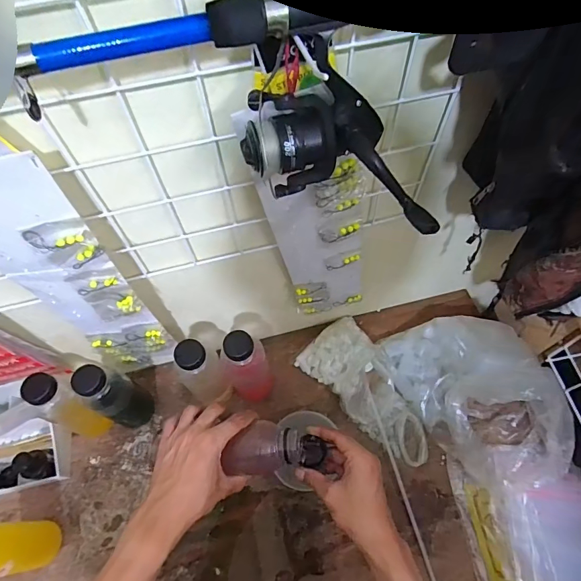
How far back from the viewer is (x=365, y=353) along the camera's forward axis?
0.709m

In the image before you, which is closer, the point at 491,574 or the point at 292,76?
the point at 292,76

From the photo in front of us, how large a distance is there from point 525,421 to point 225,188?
1.904 ft

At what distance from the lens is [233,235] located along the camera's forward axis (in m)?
0.479

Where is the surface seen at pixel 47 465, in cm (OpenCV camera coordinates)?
(-36.8, 26.5, 62.0)

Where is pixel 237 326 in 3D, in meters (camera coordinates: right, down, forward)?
(-0.087, 0.060, 0.679)

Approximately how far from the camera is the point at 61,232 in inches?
13.93

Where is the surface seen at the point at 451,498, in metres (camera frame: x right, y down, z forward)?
(0.244, 0.314, 0.619)

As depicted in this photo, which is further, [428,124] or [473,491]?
[473,491]

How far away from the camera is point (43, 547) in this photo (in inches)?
23.79

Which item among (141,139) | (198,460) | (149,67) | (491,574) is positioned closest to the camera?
(149,67)

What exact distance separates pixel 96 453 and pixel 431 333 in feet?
1.929

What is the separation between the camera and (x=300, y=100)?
296mm

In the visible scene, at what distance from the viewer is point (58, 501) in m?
0.641

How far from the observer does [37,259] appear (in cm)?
37.1

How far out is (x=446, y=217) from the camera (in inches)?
21.95

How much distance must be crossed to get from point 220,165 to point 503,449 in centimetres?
60.2

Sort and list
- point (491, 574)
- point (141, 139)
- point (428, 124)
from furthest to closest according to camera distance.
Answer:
point (491, 574) > point (428, 124) > point (141, 139)

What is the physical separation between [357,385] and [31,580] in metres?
0.548

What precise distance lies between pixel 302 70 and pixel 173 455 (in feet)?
1.335

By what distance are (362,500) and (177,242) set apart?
353mm

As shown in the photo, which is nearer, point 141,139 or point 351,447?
point 141,139

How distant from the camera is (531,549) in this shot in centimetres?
58.0
